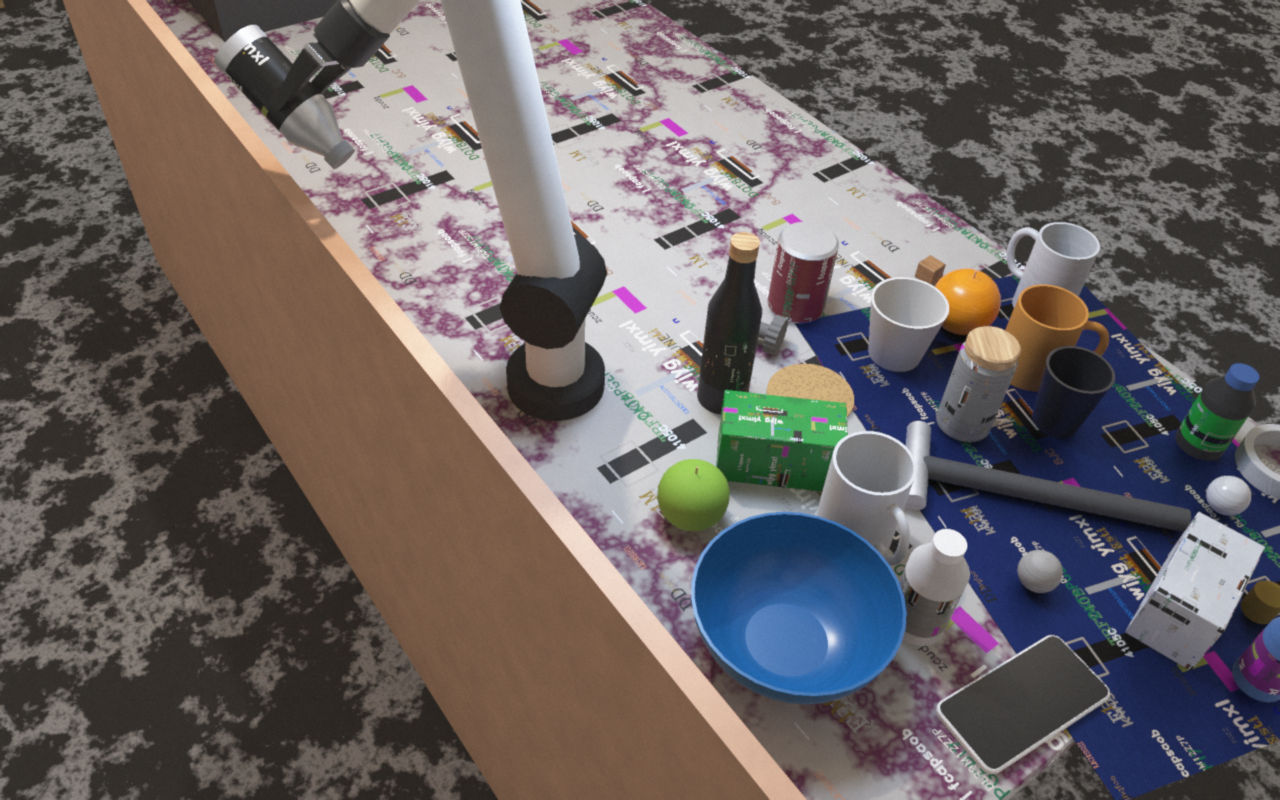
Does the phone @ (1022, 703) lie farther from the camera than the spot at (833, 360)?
nope
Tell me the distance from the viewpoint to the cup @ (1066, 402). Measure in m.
1.186 m.
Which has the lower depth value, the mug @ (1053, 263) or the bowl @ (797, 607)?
The bowl is closest.
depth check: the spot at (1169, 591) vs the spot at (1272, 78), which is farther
The farther one is the spot at (1272, 78).
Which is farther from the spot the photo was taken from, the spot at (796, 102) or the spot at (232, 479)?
the spot at (796, 102)
